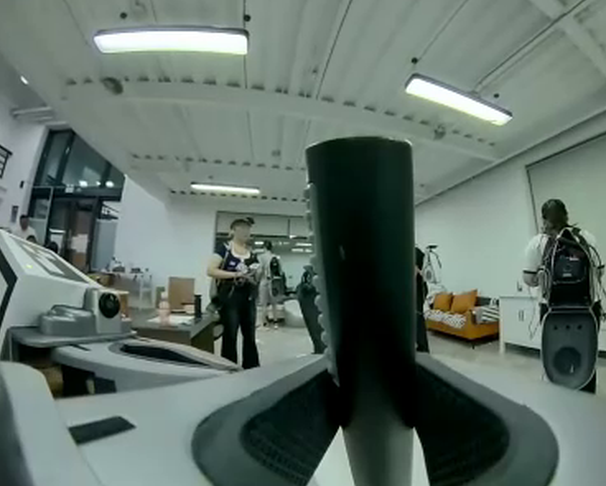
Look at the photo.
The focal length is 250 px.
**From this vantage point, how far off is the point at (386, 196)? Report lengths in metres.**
It's 0.063 m away.

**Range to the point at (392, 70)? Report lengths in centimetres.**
Approximately 192.3 cm.

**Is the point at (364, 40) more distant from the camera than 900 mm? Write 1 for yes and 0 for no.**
1

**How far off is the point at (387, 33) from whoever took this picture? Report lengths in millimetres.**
Close to 1544 mm.

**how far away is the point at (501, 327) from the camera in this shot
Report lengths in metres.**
Depth: 2.408 m.

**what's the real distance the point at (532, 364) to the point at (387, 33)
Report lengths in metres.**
I get 3.556 m.

